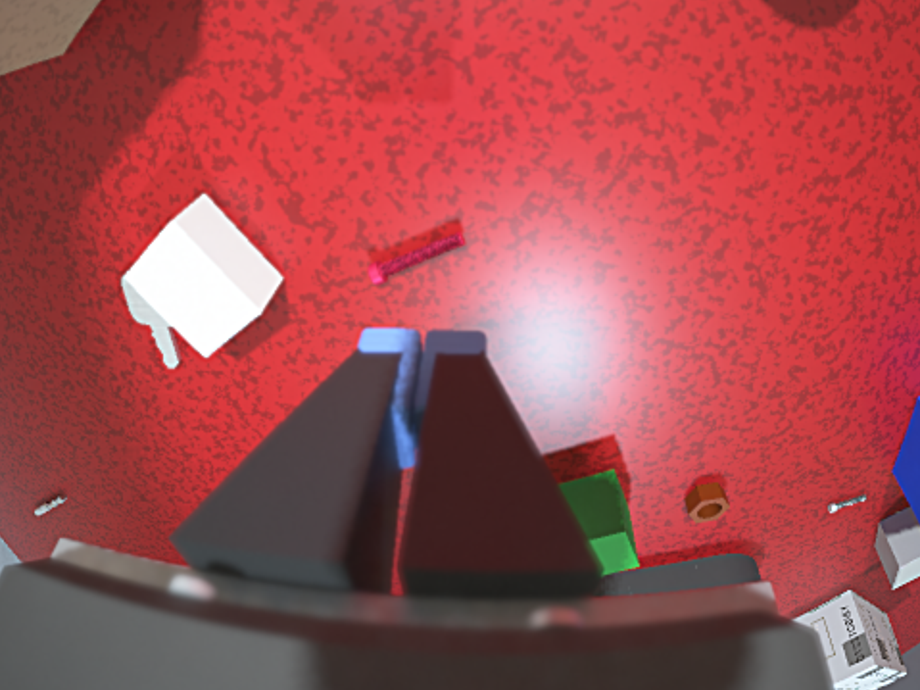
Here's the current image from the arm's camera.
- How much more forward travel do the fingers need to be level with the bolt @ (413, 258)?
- 48mm
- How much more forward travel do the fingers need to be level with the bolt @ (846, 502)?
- 46mm
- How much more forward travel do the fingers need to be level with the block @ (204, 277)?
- 33mm
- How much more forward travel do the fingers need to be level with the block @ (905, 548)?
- 24mm
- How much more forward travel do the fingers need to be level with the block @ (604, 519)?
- 30mm
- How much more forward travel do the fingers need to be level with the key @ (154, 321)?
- 51mm
